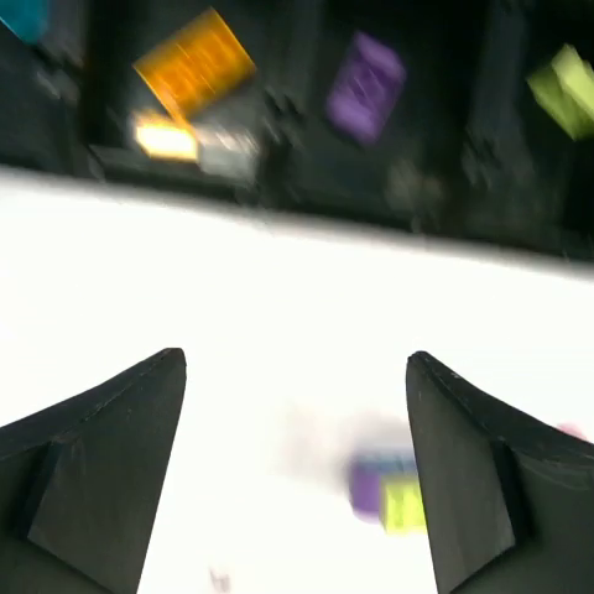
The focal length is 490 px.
Question: If this photo were flipped vertically, top to bottom, would the purple brick seen at 364,84 be on the right or left side of the orange brick seen at 194,64?
Answer: right

Question: If the camera turned away from the lime brick seen at 571,90 by mistake, from which edge of the view would the lime brick seen at 571,90 leave, left or right?
Answer: right

Question: Would a sideways shift to the camera's right take the gripper toward or away from the lime brick seen at 571,90?
Answer: toward

Question: Which way would a fan aimed from the orange brick seen at 194,64 at the purple brick seen at 364,84 push the air, right or left as seen by the camera?
Answer: right

